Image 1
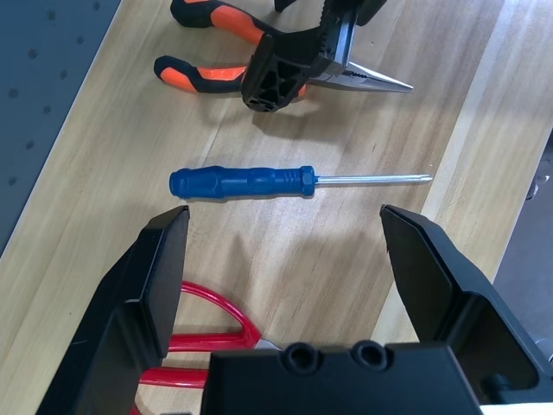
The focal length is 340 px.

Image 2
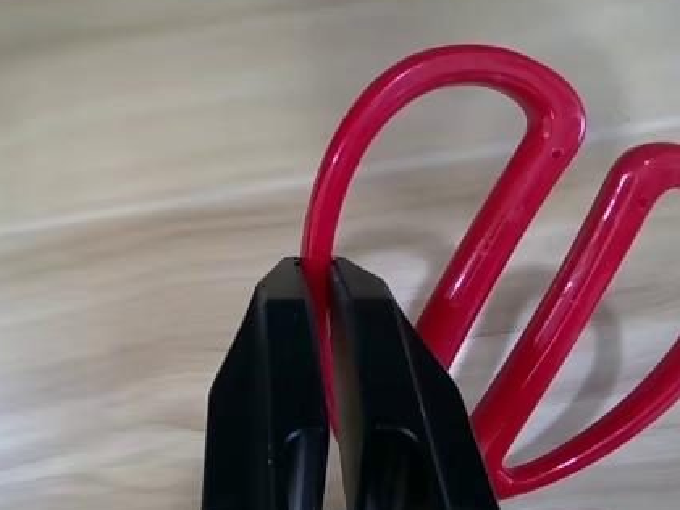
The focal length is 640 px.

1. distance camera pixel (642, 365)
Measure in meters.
0.23 metres
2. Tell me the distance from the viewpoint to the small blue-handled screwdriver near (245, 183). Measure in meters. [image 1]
0.21 metres
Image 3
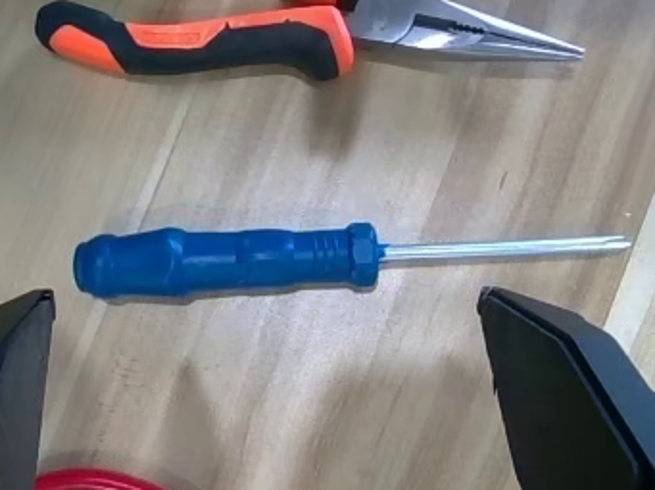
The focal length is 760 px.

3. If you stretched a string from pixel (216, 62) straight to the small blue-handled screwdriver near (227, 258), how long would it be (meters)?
0.06 metres
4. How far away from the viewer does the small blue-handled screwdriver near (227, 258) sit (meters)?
0.22 metres
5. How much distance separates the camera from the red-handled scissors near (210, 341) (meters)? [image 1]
0.21 metres
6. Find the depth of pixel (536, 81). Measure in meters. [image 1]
0.20 metres
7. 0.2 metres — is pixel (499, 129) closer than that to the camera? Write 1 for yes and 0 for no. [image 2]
0
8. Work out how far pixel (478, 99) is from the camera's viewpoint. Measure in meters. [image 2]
0.24 metres
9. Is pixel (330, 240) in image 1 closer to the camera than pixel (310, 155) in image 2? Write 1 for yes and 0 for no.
1
